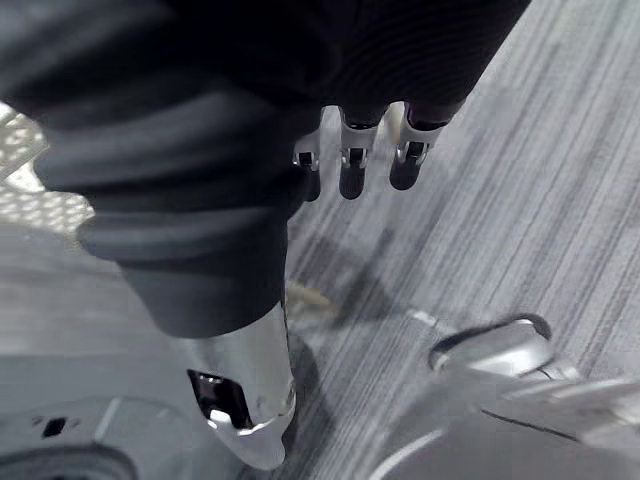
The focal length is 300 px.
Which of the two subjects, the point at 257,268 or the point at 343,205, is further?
the point at 343,205

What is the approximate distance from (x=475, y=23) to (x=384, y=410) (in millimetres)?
619

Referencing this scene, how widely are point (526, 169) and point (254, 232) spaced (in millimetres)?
681

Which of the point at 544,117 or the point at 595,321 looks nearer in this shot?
the point at 595,321

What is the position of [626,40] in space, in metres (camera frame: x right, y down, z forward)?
(0.597, -0.395, 0.554)

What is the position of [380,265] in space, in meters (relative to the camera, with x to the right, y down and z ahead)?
(0.146, 0.031, 0.634)

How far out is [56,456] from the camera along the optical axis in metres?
0.27

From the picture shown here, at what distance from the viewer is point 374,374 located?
0.59 m

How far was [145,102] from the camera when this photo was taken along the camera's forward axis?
4.0cm

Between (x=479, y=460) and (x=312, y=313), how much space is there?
1.696ft

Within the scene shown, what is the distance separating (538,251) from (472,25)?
59.7 centimetres

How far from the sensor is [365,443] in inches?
22.32

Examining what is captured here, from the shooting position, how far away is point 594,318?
481mm

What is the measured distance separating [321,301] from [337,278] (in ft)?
0.20

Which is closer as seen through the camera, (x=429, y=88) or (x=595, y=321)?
(x=429, y=88)

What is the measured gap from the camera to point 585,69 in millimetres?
573

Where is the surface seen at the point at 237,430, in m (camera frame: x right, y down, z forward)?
(-0.015, 0.038, 0.065)

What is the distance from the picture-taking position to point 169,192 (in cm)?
4.6

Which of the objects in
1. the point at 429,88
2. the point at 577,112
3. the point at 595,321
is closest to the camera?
the point at 429,88

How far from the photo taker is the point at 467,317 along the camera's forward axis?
0.55 meters

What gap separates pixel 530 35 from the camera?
630 millimetres

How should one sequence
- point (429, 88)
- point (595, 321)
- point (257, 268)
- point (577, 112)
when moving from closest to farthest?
point (257, 268), point (429, 88), point (595, 321), point (577, 112)

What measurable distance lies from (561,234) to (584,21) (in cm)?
44.8
